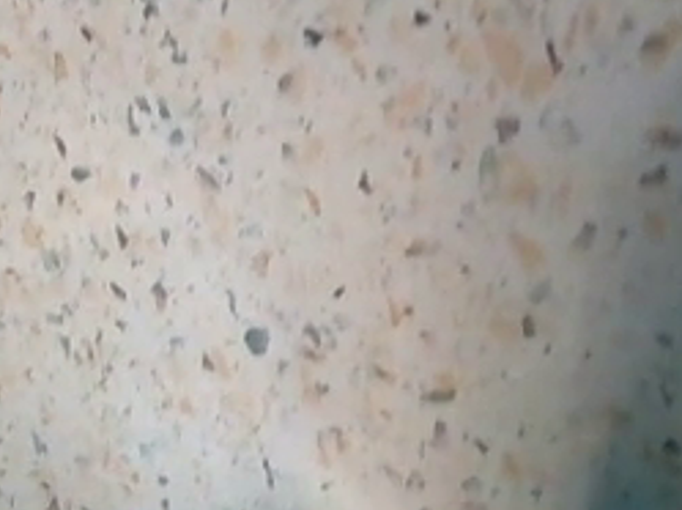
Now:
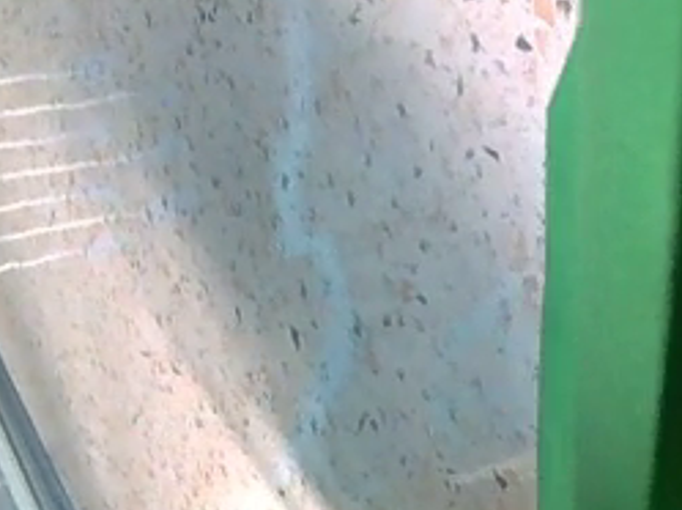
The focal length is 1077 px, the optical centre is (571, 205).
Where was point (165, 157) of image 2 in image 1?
out of view
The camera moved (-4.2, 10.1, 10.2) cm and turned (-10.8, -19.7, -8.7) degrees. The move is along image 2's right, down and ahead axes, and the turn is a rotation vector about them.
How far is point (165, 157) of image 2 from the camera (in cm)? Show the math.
Same point in image 1: out of view, so can't triangulate
Estimated depth ~ 23.0 cm
